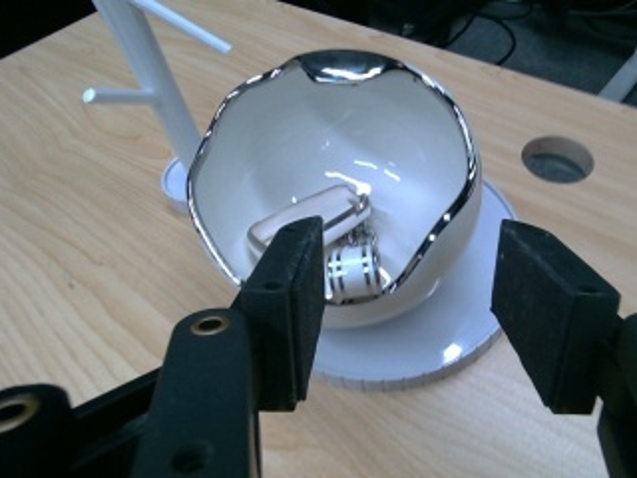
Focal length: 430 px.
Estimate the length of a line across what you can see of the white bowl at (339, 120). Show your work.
Physical size ~ 13.5 cm
Opposite edges: (211, 123), (467, 242)
Apparent size = sqrt((467 - 211)**2 + (242 - 123)**2) = 282 px
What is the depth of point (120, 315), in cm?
26.0
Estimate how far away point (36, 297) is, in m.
0.272
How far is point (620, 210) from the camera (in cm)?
28.2
